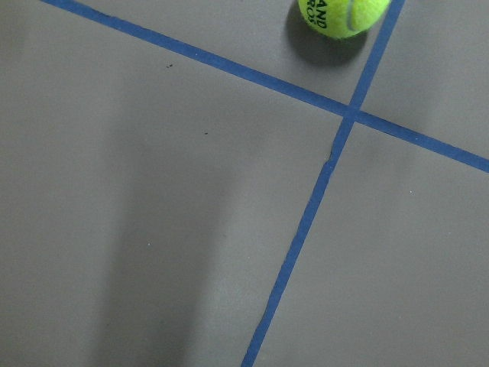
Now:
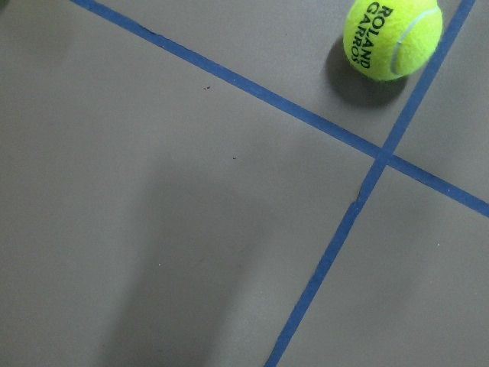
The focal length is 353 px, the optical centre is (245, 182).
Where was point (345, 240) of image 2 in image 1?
[322, 199]
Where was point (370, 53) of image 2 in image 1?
[324, 12]
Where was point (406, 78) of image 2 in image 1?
[365, 33]
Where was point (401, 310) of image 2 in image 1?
[381, 257]
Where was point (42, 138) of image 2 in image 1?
[14, 136]
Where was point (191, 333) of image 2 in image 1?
[188, 303]
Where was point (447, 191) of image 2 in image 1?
[415, 140]
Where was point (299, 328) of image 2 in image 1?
[288, 285]
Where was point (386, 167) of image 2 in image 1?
[355, 123]
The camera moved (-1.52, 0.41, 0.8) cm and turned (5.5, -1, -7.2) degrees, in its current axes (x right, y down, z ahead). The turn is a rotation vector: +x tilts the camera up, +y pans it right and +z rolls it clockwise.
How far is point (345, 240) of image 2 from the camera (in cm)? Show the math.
Same point in image 1: (322, 199)
Lens distortion: small
Corrected for the turn = (322, 199) rotated by (-5.5, 1, 7.2) degrees = (324, 243)
Shift in x = 324 - 345 = -21 px
Pixels from centre = 324 - 245 = 79 px
Depth = (focal length * move right - pixels from centre * move ahead) / shift = (353 * (-1.52) - 79 * 0.8) / (-21) = (-536.56 - 63.2) / (-21) = -599.76 / (-21) = 28.6 cm
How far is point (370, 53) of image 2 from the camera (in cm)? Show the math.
Same point in image 1: (324, 12)
Lens distortion: small
Corrected for the turn = (324, 12) rotated by (-5.5, 1, 7.2) degrees = (345, 62)
Shift in x = 345 - 370 = -25 px
Pixels from centre = 345 - 245 = 100 px
Depth = (focal length * move right - pixels from centre * move ahead) / shift = (353 * (-1.52) - 100 * 0.8) / (-25) = (-536.56 - 80) / (-25) = -616.56 / (-25) = 24.7 cm
